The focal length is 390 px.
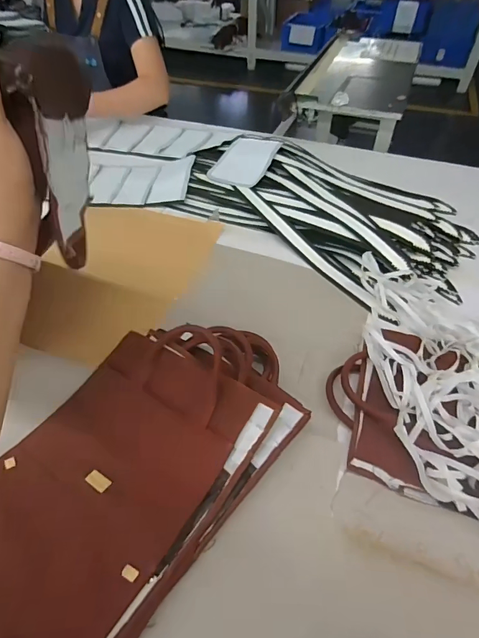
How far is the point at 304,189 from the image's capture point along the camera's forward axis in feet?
2.778

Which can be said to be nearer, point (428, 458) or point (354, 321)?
point (428, 458)

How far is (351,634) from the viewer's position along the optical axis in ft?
1.280

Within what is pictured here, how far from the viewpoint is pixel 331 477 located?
497mm

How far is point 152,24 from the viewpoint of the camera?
113.0 centimetres

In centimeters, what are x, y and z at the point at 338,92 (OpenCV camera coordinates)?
(25.3, -58.0, 100.7)

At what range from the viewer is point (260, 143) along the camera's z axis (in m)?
0.958

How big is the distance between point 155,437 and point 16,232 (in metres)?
0.299

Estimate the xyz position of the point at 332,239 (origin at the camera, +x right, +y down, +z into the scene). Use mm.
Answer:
(183, -156, 772)

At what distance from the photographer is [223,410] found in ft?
1.596

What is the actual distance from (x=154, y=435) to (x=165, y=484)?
0.062 metres

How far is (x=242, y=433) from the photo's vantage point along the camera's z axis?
47.2 centimetres

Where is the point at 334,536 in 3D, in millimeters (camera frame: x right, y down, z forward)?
(108, 249, 448)

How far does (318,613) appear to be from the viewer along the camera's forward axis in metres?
0.403

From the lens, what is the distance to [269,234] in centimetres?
81.4

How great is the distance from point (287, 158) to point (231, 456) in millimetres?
732

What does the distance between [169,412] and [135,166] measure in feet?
2.464

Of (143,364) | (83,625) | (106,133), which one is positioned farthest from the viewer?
(106,133)

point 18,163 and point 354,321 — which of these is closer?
point 18,163

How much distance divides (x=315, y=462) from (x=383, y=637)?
7.24 inches

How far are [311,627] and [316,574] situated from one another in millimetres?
47

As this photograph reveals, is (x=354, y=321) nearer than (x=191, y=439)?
No

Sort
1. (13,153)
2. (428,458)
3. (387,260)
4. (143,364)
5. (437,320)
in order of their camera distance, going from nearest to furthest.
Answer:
(13,153), (428,458), (143,364), (437,320), (387,260)
